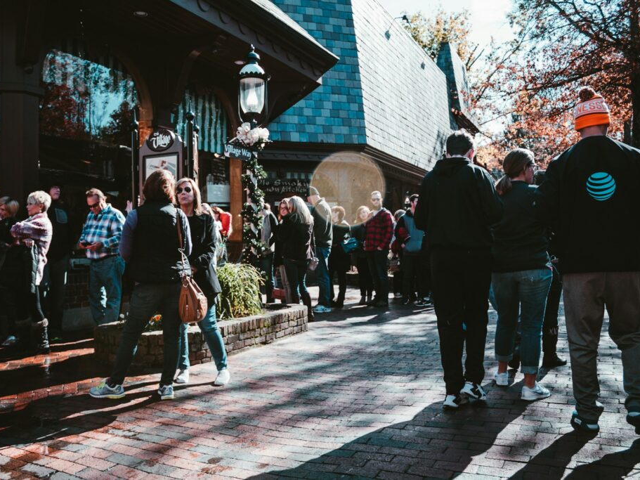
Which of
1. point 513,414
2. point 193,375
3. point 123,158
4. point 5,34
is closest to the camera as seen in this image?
point 513,414

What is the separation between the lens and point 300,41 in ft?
37.5

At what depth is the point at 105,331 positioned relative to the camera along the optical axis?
6.25 meters

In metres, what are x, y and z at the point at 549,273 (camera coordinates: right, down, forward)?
(1.83, 0.27, 4.74)

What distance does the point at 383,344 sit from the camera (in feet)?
23.2

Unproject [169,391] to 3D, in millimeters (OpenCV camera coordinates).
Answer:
(-1265, 1271, 4928)

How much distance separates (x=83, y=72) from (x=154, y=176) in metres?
5.36

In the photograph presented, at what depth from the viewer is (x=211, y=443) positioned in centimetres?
392

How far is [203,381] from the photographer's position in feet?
18.0

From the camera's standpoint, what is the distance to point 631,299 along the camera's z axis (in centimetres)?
375

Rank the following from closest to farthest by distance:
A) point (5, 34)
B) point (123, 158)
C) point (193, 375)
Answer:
point (193, 375)
point (5, 34)
point (123, 158)

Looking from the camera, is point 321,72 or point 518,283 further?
point 321,72

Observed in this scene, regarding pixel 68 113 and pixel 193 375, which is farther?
pixel 68 113

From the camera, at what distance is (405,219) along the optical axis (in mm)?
11022

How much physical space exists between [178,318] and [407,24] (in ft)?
131

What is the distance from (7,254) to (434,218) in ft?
16.7

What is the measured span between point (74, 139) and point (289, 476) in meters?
7.96

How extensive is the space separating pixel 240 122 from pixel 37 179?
216 inches

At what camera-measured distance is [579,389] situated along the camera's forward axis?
389 cm

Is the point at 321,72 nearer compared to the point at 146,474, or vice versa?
the point at 146,474

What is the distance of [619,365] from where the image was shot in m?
5.66

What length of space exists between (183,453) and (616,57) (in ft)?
67.5

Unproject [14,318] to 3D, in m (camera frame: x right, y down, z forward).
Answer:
(-3.81, 0.98, 7.26)
